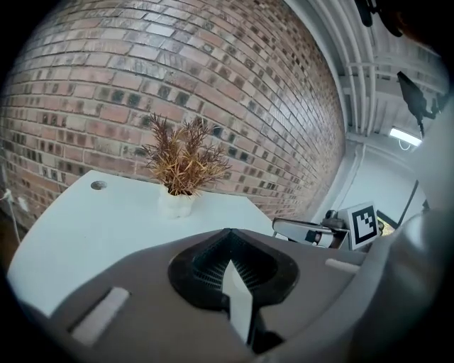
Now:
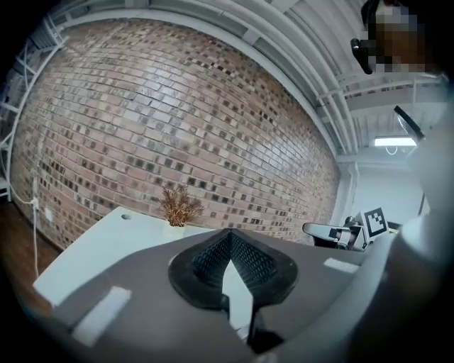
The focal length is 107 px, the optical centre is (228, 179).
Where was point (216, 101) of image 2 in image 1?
[242, 24]
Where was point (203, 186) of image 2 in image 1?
[217, 134]
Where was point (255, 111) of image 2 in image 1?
[288, 51]
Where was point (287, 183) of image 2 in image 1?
[307, 147]
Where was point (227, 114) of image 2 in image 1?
[256, 42]
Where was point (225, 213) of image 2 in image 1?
[241, 174]
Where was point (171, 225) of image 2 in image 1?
[172, 193]
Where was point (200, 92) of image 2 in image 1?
[220, 10]
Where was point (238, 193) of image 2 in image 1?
[260, 149]
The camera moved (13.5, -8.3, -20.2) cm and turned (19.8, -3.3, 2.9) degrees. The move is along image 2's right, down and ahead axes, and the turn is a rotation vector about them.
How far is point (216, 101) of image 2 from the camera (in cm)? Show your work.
In image 1: (242, 24)
Lens distortion: too large to triangulate
Depth by eye ≈ 65.1 cm
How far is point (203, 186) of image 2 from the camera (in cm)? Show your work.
In image 1: (217, 134)
Lens distortion: small
Corrected for the turn = (217, 134) rotated by (-19.8, 3.3, -2.9) degrees = (223, 174)
Parallax in x = 223 − 203 = 20 px
Pixels from centre = 223 − 228 = -5 px
Depth = (focal length × move right − pixels from centre × move ahead) ÷ parallax = (107 × 13.5 − (-5) × (-20.2)) ÷ 20 = (1444.5 − 101) ÷ 20 = 1343.5 ÷ 20 = 67.2 cm
